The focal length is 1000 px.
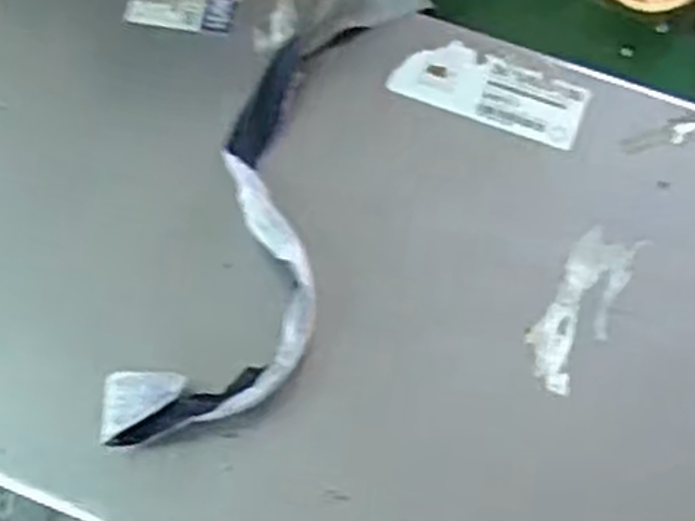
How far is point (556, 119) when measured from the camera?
1.321ft

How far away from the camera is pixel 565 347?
0.366m

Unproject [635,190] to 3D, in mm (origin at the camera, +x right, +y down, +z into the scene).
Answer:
(114, -28, 390)

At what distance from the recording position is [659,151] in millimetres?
396

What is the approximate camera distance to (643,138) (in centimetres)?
39.7

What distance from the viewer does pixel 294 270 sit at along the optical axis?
365 mm

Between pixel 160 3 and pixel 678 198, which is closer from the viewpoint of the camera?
pixel 678 198

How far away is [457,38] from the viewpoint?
42.1 centimetres

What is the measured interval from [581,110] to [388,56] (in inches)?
3.28

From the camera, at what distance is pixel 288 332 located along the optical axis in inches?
14.15

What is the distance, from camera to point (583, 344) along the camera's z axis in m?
0.366

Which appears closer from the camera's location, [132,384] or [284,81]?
[132,384]

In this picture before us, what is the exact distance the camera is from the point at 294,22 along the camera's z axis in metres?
0.423

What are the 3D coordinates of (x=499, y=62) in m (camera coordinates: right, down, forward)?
(0.064, -0.083, 0.415)

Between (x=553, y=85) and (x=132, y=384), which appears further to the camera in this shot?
(x=553, y=85)

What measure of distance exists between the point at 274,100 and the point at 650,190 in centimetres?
15.4

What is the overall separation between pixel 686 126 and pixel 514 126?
0.231ft

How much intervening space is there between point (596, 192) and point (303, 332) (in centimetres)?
12.9

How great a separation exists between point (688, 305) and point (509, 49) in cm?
13.1

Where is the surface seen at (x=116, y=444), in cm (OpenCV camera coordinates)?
(-7.9, 6.3, 34.8)
